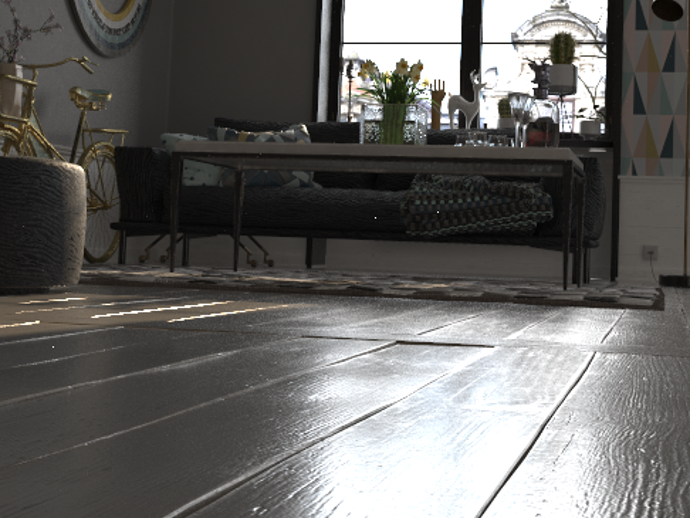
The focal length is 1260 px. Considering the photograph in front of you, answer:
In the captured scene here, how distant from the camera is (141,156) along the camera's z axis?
604cm

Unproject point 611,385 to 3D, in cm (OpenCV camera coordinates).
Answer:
(32, 15, 151)

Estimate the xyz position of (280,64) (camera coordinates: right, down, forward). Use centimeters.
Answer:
(-39, -118, 759)

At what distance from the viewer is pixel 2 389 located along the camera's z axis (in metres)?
1.24

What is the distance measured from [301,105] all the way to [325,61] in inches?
12.6

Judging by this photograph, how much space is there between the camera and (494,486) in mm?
846

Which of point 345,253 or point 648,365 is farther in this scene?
point 345,253

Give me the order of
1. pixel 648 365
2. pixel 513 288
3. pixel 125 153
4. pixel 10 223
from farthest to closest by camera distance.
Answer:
pixel 125 153, pixel 513 288, pixel 10 223, pixel 648 365

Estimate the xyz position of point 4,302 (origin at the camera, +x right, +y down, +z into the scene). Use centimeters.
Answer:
(-73, 9, 276)

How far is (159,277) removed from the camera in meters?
4.02

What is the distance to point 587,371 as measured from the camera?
167 centimetres

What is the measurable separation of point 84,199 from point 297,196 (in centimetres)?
254

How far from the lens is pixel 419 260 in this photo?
765 cm

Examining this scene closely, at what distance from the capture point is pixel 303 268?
7.14 m

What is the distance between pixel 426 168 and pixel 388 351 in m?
3.00

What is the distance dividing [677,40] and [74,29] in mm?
3341

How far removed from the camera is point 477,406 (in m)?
1.26

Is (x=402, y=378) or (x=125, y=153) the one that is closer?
(x=402, y=378)

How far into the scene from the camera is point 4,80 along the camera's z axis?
5.44 m

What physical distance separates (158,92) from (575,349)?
235 inches

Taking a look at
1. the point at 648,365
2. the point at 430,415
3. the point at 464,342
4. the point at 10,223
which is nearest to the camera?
the point at 430,415

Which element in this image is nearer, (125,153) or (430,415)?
(430,415)

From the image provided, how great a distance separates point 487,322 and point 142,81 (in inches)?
202
